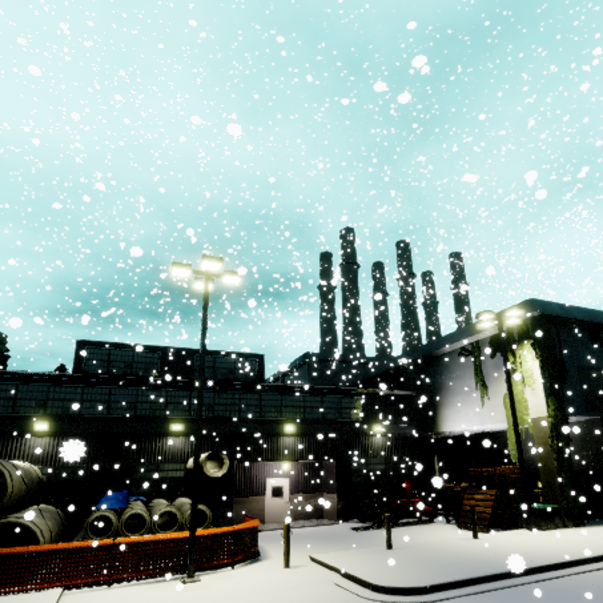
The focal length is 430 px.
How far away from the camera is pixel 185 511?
1587 cm

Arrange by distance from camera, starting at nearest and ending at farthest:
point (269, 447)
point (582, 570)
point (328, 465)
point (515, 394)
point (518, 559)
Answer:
point (518, 559), point (582, 570), point (515, 394), point (269, 447), point (328, 465)

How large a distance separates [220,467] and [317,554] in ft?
19.0

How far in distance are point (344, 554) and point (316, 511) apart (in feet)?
38.3

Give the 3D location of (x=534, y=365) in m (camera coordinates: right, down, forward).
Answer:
(11.59, 3.29, 20.17)

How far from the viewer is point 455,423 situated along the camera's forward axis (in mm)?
25378

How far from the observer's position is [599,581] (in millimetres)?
10303

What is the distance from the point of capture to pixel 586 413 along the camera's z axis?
20.0 m

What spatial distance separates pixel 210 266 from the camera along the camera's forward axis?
15086 mm

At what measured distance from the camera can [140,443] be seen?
2130 centimetres

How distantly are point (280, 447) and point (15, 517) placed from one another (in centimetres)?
1309

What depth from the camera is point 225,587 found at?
11154mm

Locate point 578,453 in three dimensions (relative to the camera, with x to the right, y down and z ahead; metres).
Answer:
(15.20, 8.43, 21.66)

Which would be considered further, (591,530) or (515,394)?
(515,394)

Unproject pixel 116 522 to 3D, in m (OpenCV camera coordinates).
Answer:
(-6.58, 8.01, 15.02)

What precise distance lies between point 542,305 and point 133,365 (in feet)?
74.6

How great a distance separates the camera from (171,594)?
1079cm

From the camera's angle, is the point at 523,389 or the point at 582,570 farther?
the point at 523,389

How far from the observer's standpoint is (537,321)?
20.9 meters

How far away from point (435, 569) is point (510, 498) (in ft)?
31.1

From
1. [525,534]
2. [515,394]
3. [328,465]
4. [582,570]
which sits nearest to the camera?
[582,570]

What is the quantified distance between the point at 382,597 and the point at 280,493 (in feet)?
51.9

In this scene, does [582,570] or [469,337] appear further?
[469,337]
